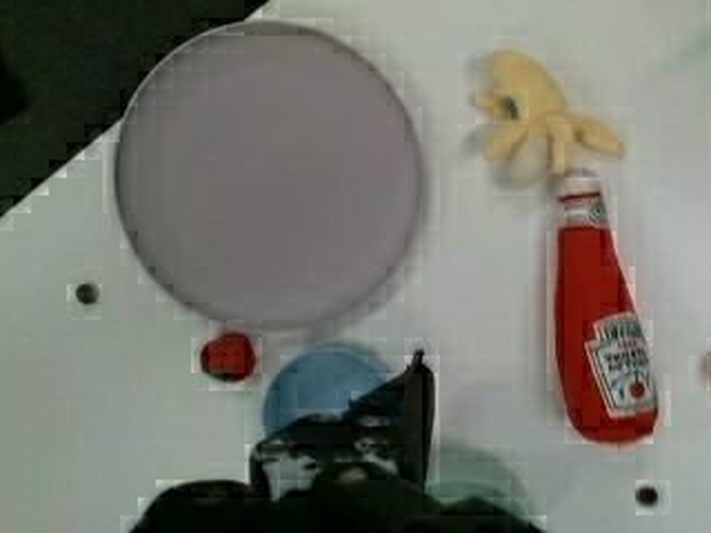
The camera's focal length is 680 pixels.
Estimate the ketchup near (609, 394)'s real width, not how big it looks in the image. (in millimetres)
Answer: 58
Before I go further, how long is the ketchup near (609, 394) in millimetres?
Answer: 209
